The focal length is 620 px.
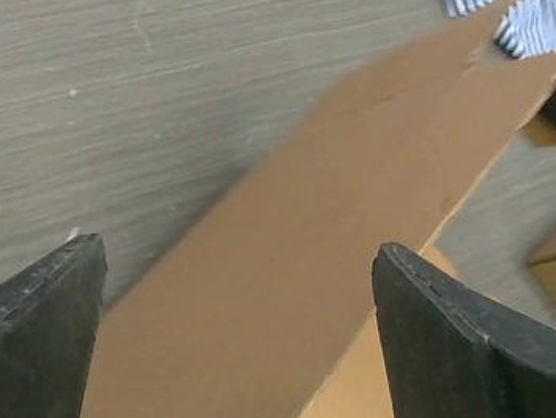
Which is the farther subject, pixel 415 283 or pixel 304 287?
pixel 304 287

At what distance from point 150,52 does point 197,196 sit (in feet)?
0.444

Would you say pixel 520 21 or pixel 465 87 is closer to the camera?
pixel 465 87

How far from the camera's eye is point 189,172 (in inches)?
19.92

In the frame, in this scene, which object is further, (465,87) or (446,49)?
(446,49)

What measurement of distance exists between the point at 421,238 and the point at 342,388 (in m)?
0.285

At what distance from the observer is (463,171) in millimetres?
258

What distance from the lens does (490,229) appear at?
61.0cm

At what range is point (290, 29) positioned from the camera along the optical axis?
23.34 inches

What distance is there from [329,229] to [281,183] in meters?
0.089

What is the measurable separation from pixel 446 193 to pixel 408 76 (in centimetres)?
13.2

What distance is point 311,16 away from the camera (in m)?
0.608

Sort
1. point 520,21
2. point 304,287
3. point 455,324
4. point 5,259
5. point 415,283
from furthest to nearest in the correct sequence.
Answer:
point 520,21, point 5,259, point 304,287, point 415,283, point 455,324

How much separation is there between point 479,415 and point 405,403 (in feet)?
0.125

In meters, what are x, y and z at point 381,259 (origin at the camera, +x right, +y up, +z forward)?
(0.023, -0.011, 0.141)

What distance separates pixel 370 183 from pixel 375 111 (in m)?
0.075

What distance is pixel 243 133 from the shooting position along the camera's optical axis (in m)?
0.537

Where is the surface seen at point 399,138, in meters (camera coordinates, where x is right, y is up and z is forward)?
(0.061, 0.036, 0.315)

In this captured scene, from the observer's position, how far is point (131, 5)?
1.749 ft

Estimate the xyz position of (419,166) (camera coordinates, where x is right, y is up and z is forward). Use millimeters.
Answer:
(63, 19, 281)

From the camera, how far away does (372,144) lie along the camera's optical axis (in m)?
0.328

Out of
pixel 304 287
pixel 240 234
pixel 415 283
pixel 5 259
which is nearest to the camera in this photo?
pixel 415 283

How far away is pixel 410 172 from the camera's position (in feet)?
0.927
